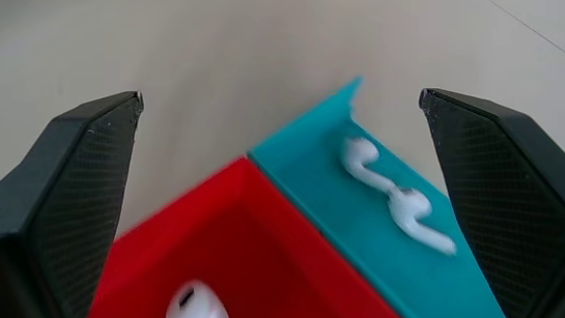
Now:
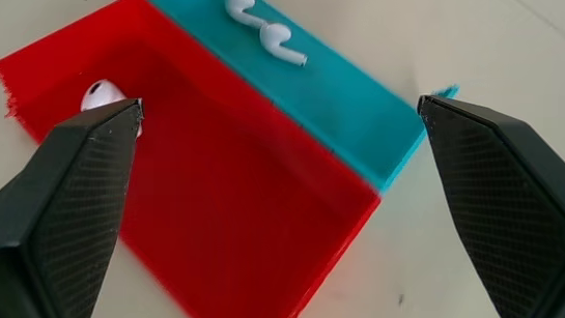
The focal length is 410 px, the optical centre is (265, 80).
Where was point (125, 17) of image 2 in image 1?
[228, 185]
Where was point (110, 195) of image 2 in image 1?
on the gripper
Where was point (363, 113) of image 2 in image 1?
out of view
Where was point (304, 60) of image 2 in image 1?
[452, 248]
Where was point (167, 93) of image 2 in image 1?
[275, 292]
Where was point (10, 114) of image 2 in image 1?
hidden
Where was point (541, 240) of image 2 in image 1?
on the gripper
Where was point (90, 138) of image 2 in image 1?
on the gripper
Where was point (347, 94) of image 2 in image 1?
hidden
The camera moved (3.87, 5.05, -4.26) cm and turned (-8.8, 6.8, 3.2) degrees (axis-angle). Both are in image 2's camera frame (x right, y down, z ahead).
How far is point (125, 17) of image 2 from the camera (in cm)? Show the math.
Match in image 1: (228, 185)
Lens distortion: small
Without the rotation = (228, 185) rotated by (8.8, -6.8, -3.2) degrees = (184, 124)
Parallax in y = 124 - 17 = 107 px
Pixels from centre = 124 - 80 = 44 px
Depth = (focal length × move down - pixels from centre × move ahead) / parallax = (410 × 5.05 - 44 × (-4.26)) / 107 = (2070.5 - (-187.44)) / 107 = 2257.94 / 107 = 21.1 cm
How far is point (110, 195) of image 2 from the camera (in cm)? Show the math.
Match in image 1: it moves with the camera, so can't triangulate
Depth ≈ 8.0 cm
